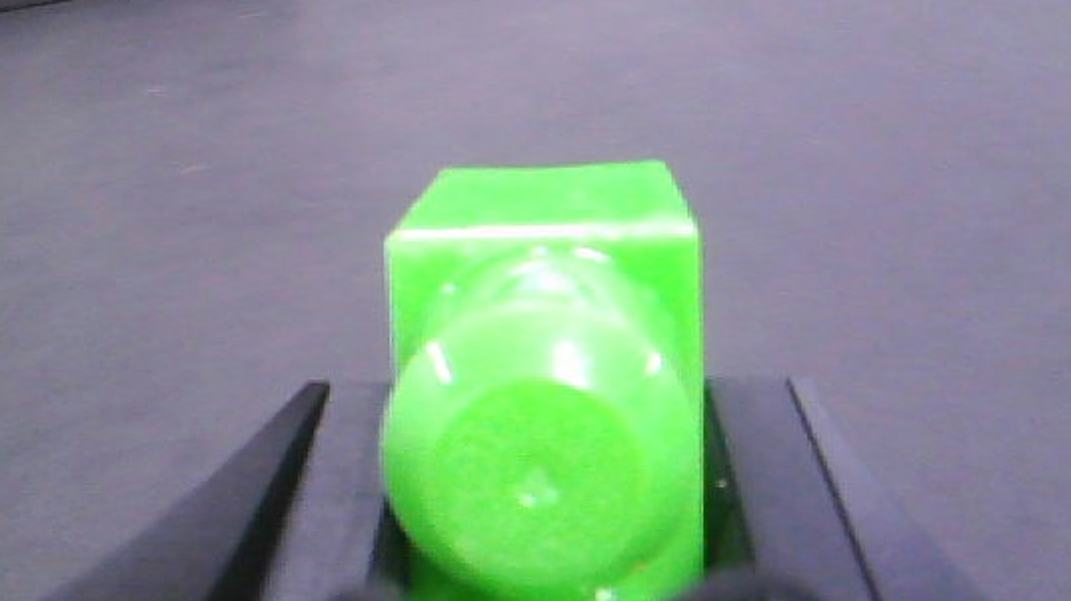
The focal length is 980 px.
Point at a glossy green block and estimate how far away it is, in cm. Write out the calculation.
Position in the image: (544, 428)
Endpoints: (384, 425), (700, 425)
Size in the image = 700 - 384 = 316 px
Real size ≈ 3.0 cm
Distance = focal length × real size / size in the image = 980 × 3.0 / 316 = 9.3 cm
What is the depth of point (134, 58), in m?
0.832
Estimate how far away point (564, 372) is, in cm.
8.9
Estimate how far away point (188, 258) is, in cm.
64.4
